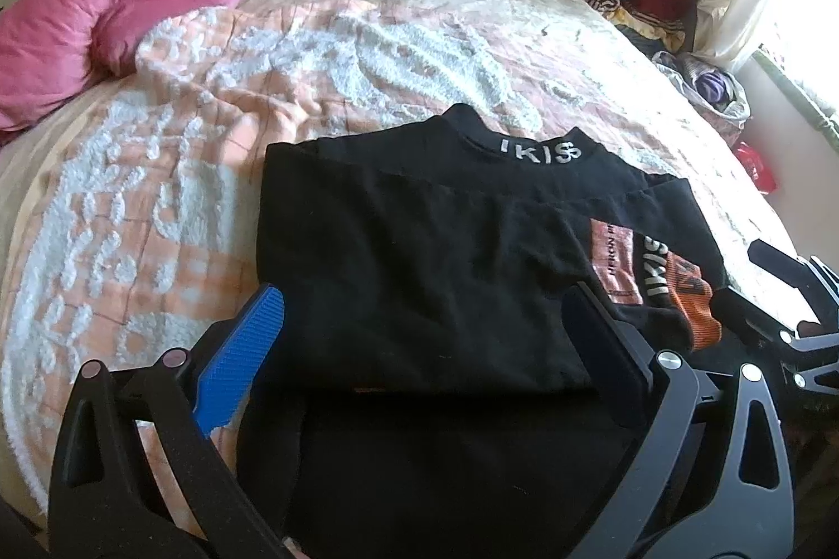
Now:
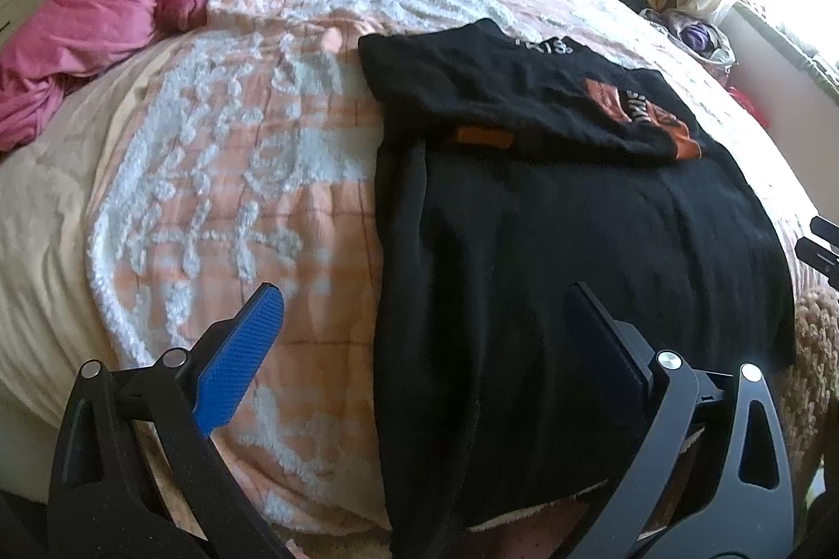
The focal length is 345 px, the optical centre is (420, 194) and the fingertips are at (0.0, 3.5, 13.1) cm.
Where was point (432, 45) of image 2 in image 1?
[367, 171]
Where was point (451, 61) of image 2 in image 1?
[388, 210]
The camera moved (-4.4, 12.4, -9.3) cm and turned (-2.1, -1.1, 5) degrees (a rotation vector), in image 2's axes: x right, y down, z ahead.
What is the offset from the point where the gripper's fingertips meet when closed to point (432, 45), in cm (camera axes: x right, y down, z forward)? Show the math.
Match in image 1: (367, 171)
Lens distortion: too large to triangulate
Estimated depth ≈ 32.2 cm
Right of the camera ≈ 1.3 cm
Down from the camera ≈ -14.8 cm
From the fingertips = (right, down, depth) - fingertips = (1.3, -14.8, 32.2) - (0.0, 3.5, 13.1) = (1.3, -18.3, 19.1) cm
Between the fingers? no
